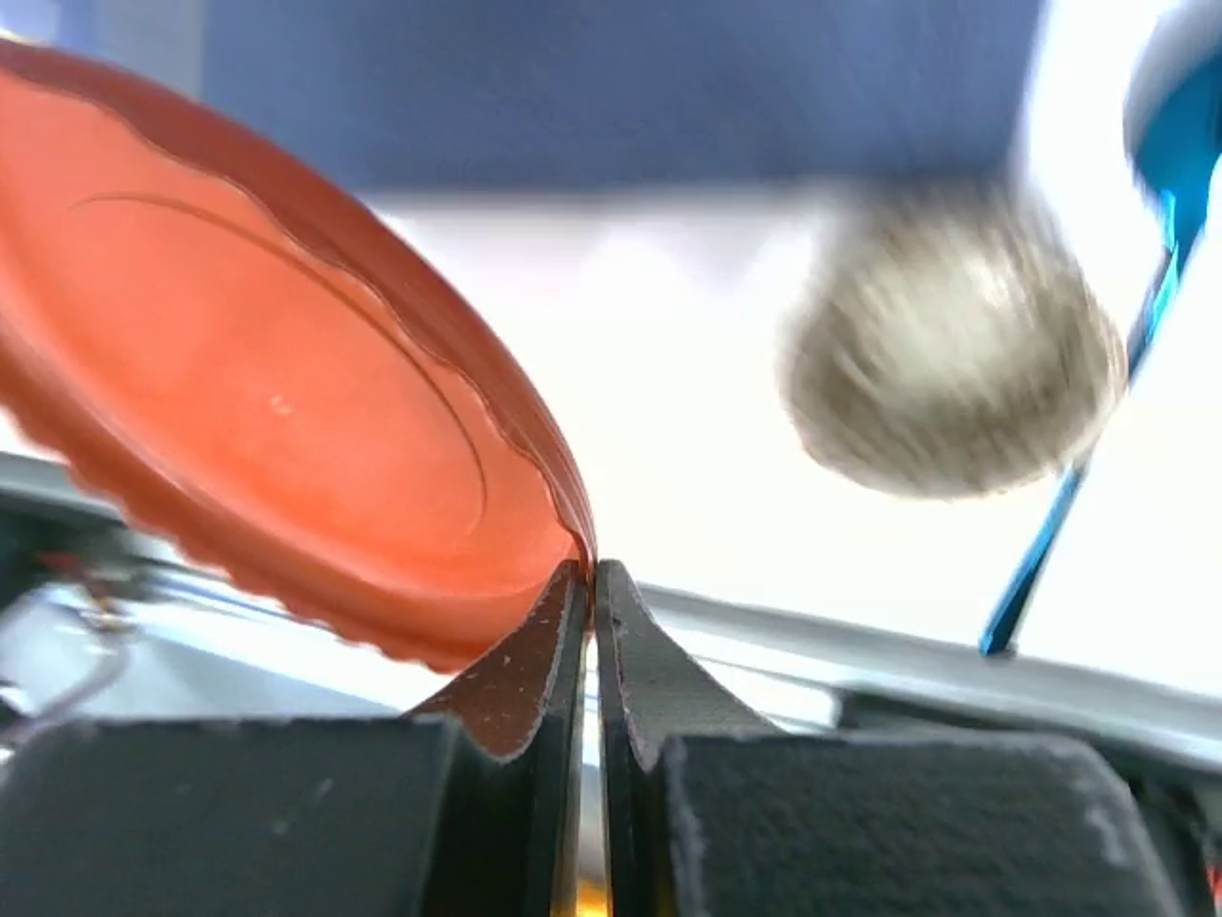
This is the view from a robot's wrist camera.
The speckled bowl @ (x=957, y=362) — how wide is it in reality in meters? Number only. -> 0.080
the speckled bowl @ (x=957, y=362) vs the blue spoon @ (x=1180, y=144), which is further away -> speckled bowl
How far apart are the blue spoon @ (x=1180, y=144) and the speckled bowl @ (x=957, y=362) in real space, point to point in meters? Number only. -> 0.069
